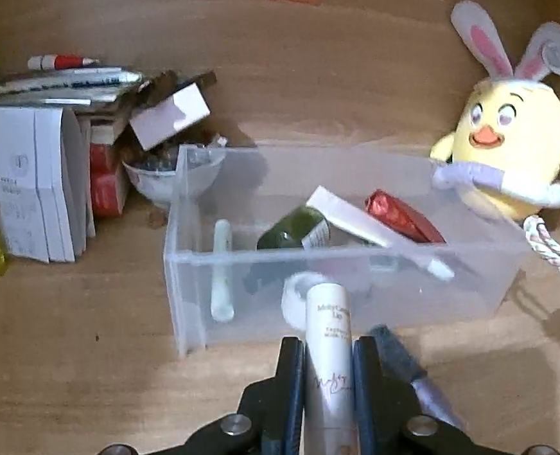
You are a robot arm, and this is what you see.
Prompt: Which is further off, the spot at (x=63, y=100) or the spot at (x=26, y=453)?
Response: the spot at (x=63, y=100)

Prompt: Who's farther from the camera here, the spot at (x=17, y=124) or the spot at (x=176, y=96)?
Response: the spot at (x=176, y=96)

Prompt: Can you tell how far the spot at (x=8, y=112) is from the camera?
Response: about 9.3 inches

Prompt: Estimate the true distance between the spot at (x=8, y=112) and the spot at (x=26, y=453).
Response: about 9.0 inches

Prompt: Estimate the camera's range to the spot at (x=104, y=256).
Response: about 12.6 inches

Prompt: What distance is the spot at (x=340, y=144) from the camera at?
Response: about 19.0 inches

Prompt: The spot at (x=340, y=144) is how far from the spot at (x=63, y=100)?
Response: about 13.0 inches

